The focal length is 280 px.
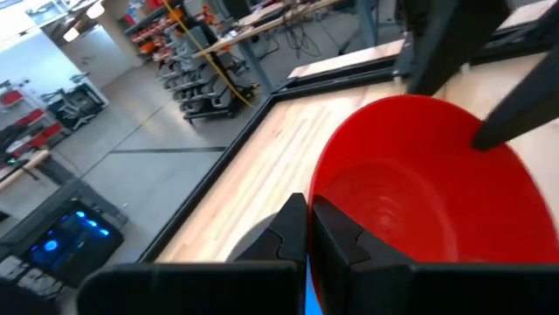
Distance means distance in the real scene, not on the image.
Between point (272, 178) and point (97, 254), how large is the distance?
2.327 meters

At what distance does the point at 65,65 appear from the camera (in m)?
4.880

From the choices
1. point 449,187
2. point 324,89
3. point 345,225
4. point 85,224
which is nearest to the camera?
point 345,225

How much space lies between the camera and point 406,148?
14.3 cm

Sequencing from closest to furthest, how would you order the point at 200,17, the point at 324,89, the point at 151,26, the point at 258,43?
the point at 324,89 < the point at 200,17 < the point at 151,26 < the point at 258,43

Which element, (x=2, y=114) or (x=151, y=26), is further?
(x=2, y=114)

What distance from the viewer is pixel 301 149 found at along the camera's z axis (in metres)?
0.519

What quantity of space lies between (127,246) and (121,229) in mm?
316

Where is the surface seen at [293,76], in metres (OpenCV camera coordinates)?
(0.033, -0.231, 0.781)

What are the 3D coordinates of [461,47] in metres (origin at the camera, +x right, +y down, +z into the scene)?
(0.097, -0.061, 0.152)

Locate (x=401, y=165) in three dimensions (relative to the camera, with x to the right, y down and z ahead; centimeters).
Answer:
(6.2, 0.3, 14.6)

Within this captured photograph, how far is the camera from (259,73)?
9.566 ft

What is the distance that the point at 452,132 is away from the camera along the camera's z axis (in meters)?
0.137

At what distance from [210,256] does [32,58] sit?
6.039 meters

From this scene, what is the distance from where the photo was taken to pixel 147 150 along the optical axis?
3754mm

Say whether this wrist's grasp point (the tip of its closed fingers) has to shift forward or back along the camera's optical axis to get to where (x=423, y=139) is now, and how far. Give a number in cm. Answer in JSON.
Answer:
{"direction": "forward", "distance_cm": 3.1}

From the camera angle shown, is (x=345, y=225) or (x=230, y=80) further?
(x=230, y=80)

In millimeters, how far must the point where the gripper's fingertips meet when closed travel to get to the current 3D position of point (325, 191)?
27

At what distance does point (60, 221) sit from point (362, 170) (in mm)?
2579

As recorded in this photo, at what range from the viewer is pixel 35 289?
199.8 cm

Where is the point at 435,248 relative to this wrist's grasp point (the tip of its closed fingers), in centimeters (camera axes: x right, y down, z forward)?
(6.7, 2.6, 3.2)

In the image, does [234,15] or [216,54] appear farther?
[216,54]

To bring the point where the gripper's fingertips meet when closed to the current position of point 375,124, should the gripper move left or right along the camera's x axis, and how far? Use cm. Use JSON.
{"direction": "right", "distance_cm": 3.4}

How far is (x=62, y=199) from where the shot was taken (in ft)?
7.090

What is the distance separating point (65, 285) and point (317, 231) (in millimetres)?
2716

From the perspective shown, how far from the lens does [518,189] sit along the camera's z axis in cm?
12.8

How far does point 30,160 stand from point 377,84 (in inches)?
97.96
